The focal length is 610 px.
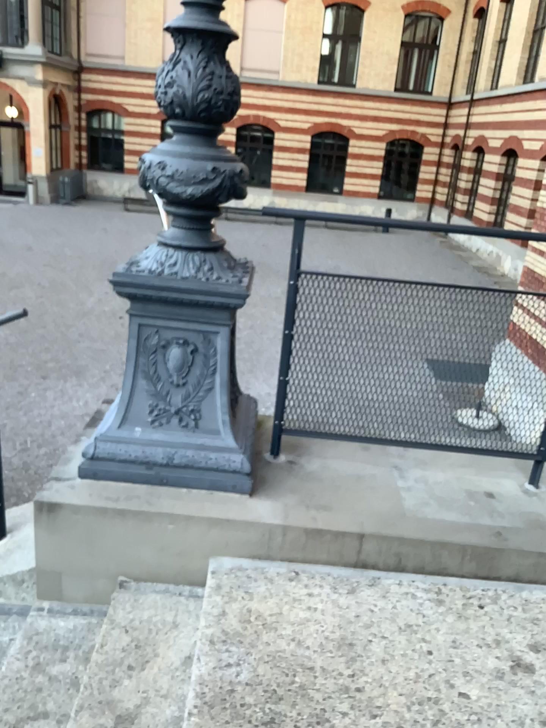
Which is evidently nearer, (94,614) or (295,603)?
(295,603)

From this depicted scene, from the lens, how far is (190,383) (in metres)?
2.22

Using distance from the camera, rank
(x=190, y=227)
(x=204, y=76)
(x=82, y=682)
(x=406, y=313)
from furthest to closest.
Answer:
(x=406, y=313) → (x=190, y=227) → (x=204, y=76) → (x=82, y=682)

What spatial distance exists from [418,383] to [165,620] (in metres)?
1.26

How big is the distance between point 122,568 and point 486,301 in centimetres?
166

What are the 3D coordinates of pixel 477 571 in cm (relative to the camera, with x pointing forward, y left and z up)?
(217, -73, -77)

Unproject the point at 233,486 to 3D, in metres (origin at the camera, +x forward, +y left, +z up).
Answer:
(2.25, 0.14, -0.48)

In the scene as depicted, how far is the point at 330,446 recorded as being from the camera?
2.62 meters

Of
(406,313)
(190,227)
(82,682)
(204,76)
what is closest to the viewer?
(82,682)

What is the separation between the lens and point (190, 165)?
78.7 inches

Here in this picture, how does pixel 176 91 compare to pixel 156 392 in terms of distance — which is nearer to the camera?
pixel 176 91

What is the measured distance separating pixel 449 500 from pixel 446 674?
716mm

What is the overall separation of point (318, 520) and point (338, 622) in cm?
35

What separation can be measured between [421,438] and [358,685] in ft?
3.39

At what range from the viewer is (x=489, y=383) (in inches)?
94.5

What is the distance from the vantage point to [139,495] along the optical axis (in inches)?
85.6

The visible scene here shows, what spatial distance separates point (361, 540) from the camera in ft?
7.07

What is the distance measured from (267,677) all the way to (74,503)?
0.88 meters

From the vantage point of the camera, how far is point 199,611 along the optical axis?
2.08m

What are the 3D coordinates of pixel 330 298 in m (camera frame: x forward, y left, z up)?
(2.29, -0.22, 0.21)

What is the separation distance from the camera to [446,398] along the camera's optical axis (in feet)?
7.95

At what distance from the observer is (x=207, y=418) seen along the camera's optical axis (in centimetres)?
225

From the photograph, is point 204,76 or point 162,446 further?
point 162,446
